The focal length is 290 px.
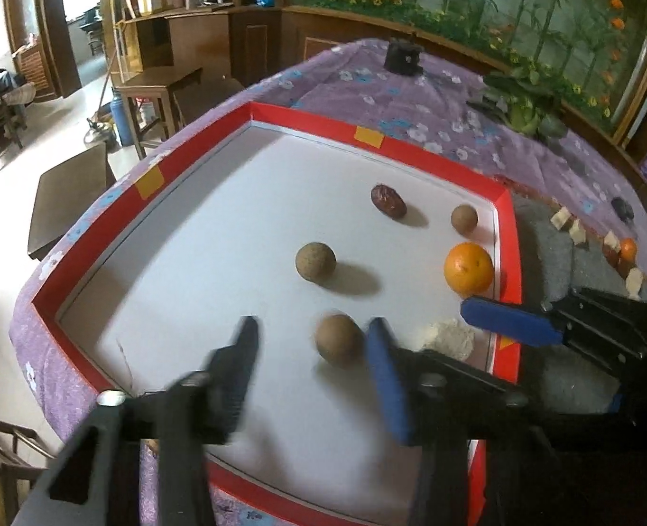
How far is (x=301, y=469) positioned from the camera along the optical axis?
0.111 metres

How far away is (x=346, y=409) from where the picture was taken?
0.427 ft

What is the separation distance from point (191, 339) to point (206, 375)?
7.3 centimetres

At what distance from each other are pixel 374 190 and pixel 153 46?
207.7 cm

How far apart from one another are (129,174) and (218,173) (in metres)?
0.088

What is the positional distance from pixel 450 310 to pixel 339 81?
0.354 m

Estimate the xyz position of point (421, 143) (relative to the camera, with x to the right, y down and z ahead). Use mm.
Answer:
(110, -132, 294)

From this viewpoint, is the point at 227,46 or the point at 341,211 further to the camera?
the point at 227,46

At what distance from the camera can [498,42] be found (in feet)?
2.755

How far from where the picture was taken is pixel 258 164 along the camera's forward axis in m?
0.229

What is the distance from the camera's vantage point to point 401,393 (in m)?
0.077

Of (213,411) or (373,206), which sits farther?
(373,206)

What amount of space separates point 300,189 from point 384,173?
3.07 inches

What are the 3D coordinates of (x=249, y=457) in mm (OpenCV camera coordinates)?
(-33, 91, 111)

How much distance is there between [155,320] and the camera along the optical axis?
0.144 meters

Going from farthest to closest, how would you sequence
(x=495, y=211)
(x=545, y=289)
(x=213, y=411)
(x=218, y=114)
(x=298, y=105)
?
(x=298, y=105) → (x=218, y=114) → (x=495, y=211) → (x=545, y=289) → (x=213, y=411)

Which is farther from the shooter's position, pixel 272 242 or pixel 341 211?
pixel 341 211

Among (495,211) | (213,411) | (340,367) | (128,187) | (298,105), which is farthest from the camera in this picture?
(298,105)

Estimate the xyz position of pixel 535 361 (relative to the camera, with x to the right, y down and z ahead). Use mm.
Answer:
(148, 69, 156)

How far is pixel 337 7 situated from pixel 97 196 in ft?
4.108

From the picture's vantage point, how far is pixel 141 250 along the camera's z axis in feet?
0.555

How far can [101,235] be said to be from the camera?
0.155 m

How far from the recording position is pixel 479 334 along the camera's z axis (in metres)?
0.158
